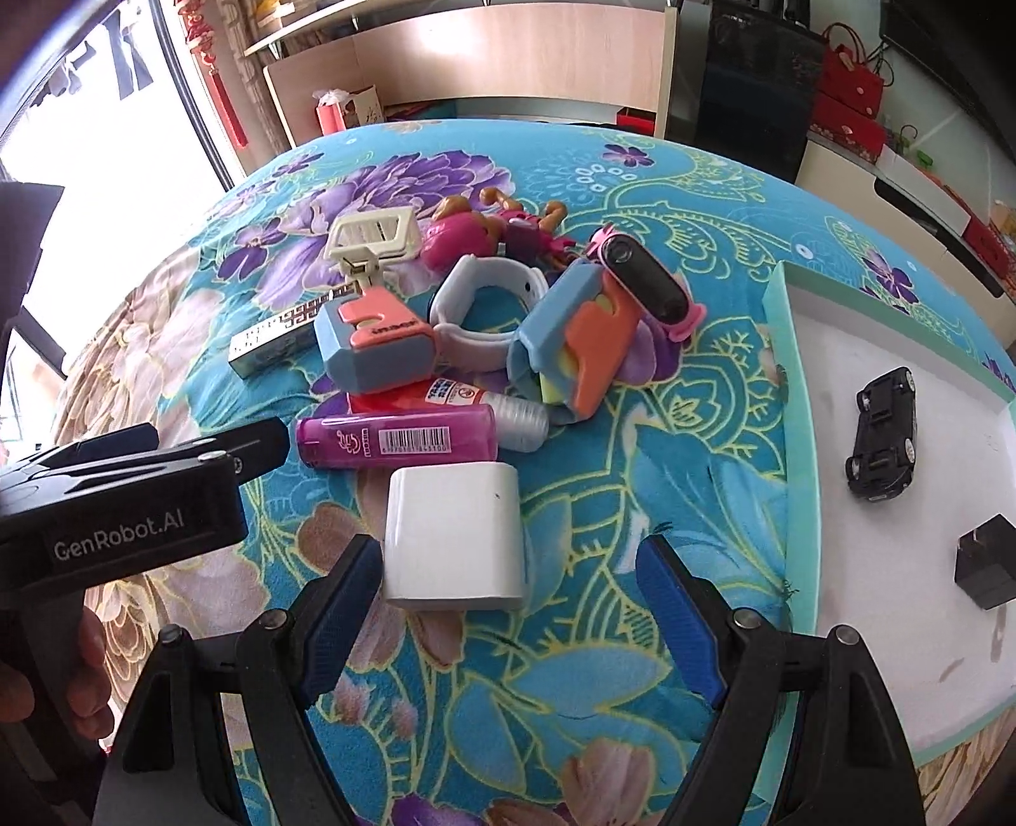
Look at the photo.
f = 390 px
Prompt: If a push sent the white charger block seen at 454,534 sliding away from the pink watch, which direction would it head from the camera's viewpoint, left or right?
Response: left

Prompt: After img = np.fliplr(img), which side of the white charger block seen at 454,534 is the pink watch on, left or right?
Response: left

